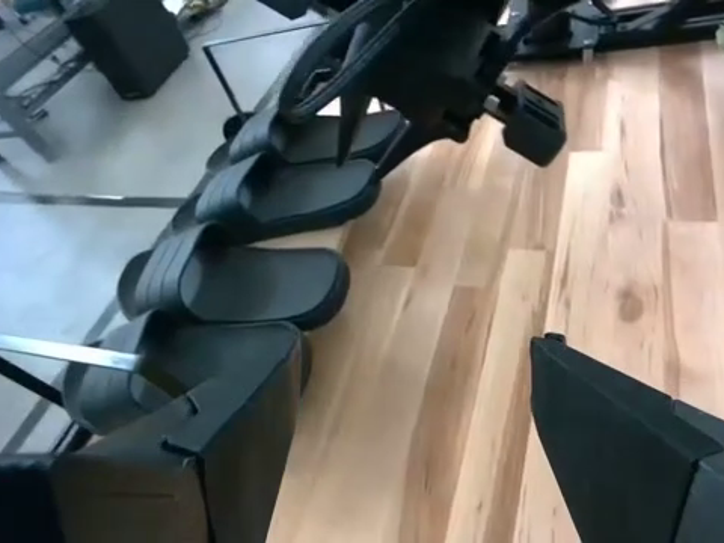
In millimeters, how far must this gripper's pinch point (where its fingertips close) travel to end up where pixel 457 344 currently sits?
337

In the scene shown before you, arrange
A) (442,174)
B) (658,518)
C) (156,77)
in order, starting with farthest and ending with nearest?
1. (156,77)
2. (442,174)
3. (658,518)

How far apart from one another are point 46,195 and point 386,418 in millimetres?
3253

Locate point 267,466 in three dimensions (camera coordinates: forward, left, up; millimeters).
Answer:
(82, 16, -33)

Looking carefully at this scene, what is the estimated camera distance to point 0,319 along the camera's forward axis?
7.503 ft

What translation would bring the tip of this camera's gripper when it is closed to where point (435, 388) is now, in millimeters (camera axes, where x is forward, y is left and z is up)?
(307, -49, -80)

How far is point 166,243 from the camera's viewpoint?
0.49 m

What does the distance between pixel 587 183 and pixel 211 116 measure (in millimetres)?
2816

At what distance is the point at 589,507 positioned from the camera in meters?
0.08

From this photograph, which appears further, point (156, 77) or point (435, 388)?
point (156, 77)

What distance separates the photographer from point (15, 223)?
9.344 ft

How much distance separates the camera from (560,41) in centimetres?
64.4

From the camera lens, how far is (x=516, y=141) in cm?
25.3

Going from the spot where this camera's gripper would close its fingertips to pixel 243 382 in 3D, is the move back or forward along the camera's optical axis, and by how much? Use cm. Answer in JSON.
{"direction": "back", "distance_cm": 3.0}

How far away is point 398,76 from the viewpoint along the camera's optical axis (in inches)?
10.01

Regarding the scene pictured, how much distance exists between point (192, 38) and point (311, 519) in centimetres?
431.9

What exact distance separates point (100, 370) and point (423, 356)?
0.883ft

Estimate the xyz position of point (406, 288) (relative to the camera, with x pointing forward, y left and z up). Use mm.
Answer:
(493, -45, -18)

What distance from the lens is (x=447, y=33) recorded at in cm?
23.6

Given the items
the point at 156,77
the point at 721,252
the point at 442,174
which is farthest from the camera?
the point at 156,77

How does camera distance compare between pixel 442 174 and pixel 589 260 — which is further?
pixel 442 174

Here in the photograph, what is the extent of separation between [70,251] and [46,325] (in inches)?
18.61

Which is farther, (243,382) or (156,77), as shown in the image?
(156,77)

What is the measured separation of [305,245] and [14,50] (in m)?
3.70

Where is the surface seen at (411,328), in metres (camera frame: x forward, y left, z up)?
(0.463, -0.047, -0.054)

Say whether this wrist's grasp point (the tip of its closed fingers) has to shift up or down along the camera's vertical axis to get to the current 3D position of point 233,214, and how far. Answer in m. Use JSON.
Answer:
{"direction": "up", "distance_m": 0.077}

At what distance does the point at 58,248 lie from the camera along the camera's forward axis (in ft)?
8.31
